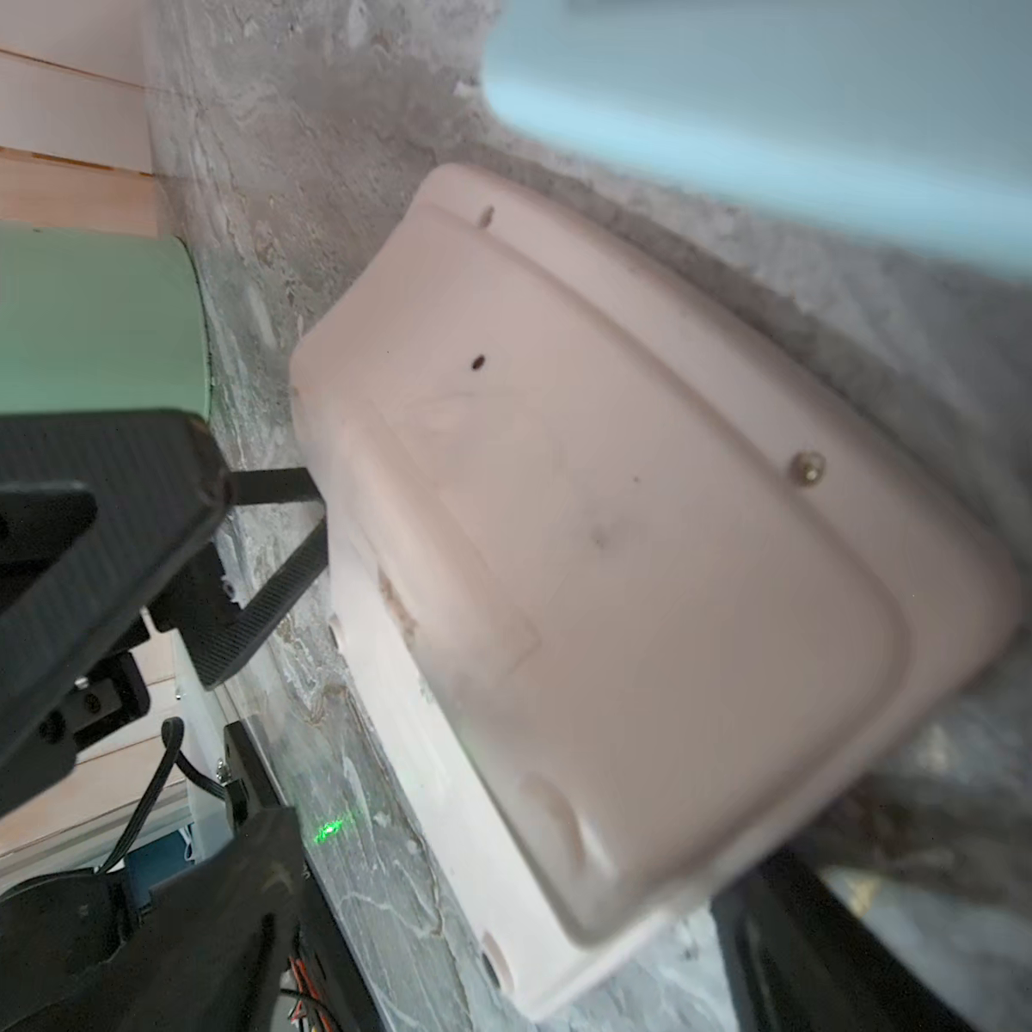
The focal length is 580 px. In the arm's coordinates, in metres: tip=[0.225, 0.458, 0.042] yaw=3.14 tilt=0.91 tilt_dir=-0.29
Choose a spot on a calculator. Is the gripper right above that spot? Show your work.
Calculator: pixel (610, 537)
Spot straight below the gripper: (625, 765)
Gap right in the picture: about 0.013 m (measured parallel to the ground, though from here the point appears left of the landing spot)
Gap up in the picture: about 0.050 m
Picture right, in the arm's axes = (cos(yaw), sin(yaw)) = (cos(3.14), sin(3.14)) = (-1.000, 0.002)
Picture up, in the arm's axes = (-sin(yaw), cos(yaw)) = (-0.002, -1.000)
Move = gap right * picture right + gap up * picture up = 0.013 * (-1.000, 0.002) + 0.050 * (-0.002, -1.000) = (-0.013, -0.050) m
Goal = tip + move = (0.225, 0.458) + (-0.013, -0.050) = (0.212, 0.408) m
Length of the move = sqrt((-0.013)^2 + (-0.050)^2) = 0.052 m
Lined up (within 0.02 m)? 0.052 >= 0.02, so no
